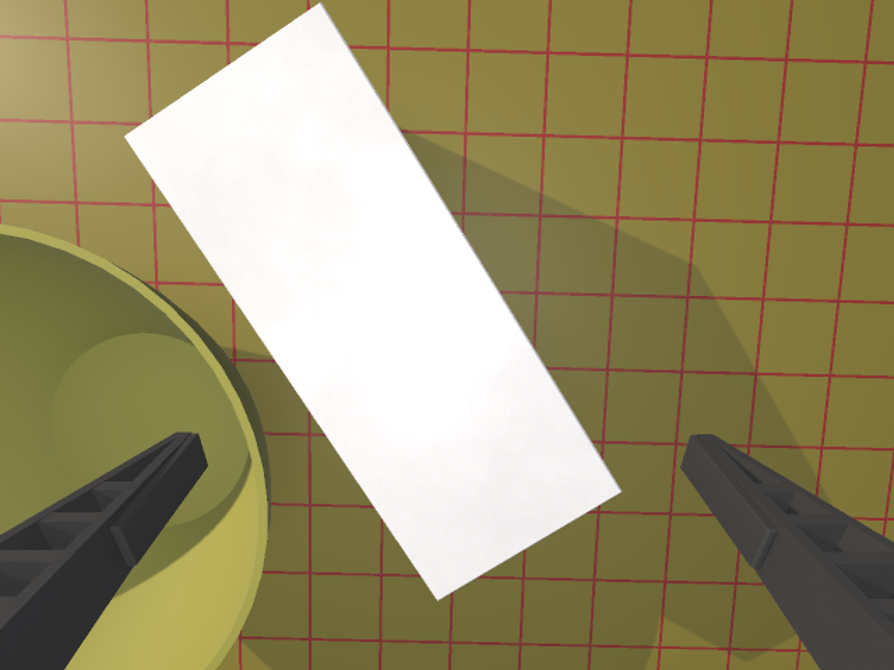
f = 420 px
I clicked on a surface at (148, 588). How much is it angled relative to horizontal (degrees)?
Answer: 61°
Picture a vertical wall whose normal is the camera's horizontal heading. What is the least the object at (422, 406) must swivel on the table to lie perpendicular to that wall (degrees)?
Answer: 31°
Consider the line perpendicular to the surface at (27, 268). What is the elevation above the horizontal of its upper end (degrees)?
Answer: 26°
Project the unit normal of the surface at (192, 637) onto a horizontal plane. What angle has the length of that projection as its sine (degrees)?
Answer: 66°
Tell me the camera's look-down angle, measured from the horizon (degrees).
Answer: 85°
